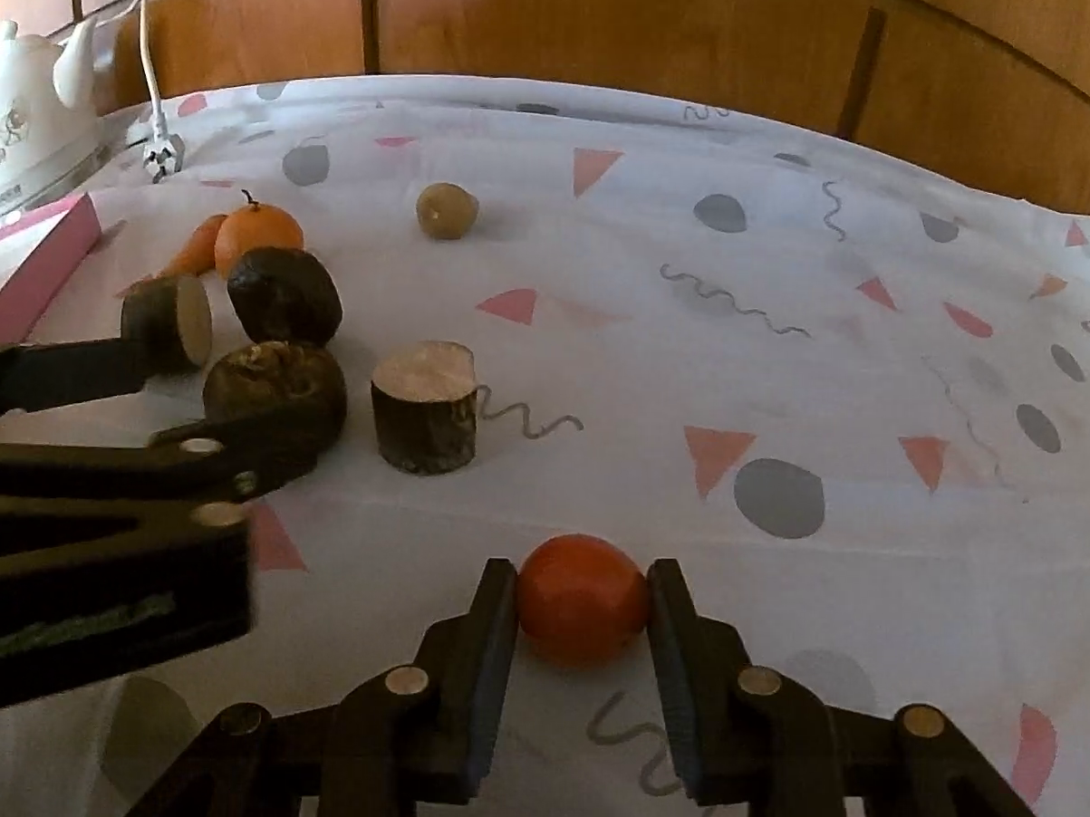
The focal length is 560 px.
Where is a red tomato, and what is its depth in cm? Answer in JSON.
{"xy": [584, 598], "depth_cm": 10.9}
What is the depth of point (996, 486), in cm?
17.1
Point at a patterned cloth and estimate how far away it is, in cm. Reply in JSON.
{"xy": [865, 374], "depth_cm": 20.6}
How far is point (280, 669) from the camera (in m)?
0.109
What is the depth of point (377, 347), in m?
0.189
